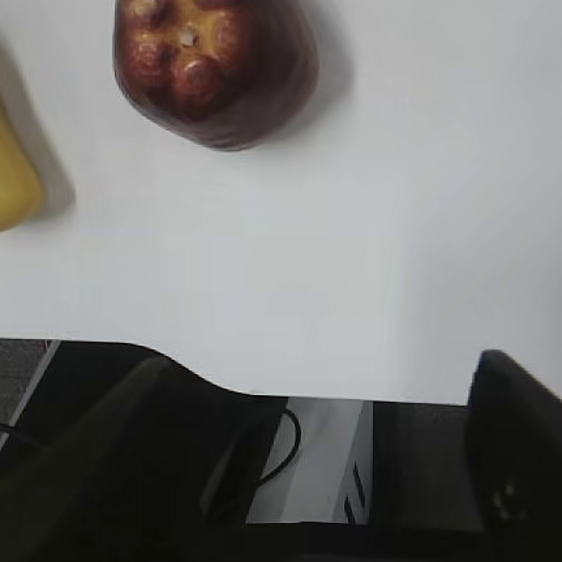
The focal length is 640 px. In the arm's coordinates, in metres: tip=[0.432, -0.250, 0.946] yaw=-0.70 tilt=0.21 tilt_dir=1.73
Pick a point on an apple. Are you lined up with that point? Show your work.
Apple: at (215, 63)
Going straight down, the gripper lands at: (376, 227)
Offset right in the image ≈ -0.046 m
Offset up in the image ≈ 0.064 m
Image right, in the arm's axes = (cos(yaw), sin(yaw)) = (cos(-0.70), sin(-0.70)) = (0.765, -0.644)
Image up, in the arm's axes = (-sin(yaw), cos(yaw)) = (0.644, 0.765)
Move = offset right × image right + offset up × image up = -0.046 × (0.765, -0.644) + 0.064 × (0.644, 0.765) = (0.006, 0.079) m
New position = tip + move = (0.432, -0.250) + (0.006, 0.079) = (0.438, -0.171) m
Length of the move = √(0.006² + 0.079²) = 0.079 m
Lined up (within 0.02 m)? 0.079 ≥ 0.02, so no
